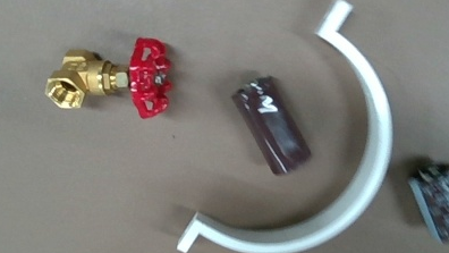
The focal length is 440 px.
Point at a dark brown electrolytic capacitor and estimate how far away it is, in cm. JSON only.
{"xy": [259, 100], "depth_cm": 28.3}
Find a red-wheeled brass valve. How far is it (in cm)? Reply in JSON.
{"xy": [85, 74], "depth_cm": 27.7}
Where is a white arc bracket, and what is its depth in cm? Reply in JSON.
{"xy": [296, 238], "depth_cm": 30.4}
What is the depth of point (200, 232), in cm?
30.2
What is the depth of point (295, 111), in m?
0.307
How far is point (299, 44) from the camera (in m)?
0.297
